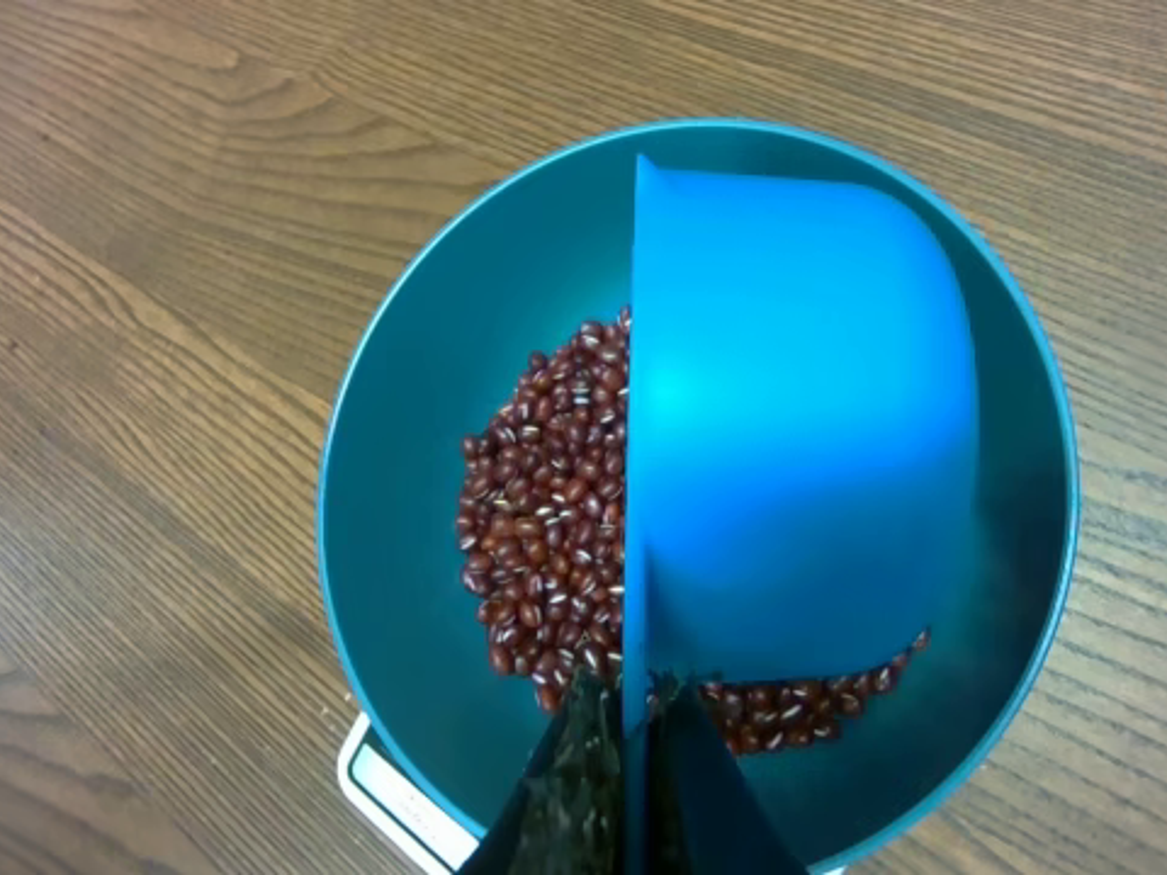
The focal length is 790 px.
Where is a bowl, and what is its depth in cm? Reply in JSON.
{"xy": [521, 271], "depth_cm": 21.7}
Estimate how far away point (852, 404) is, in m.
0.091
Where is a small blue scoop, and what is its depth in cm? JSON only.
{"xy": [801, 409], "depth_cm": 9.0}
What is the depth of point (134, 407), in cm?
34.7
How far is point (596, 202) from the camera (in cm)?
20.6
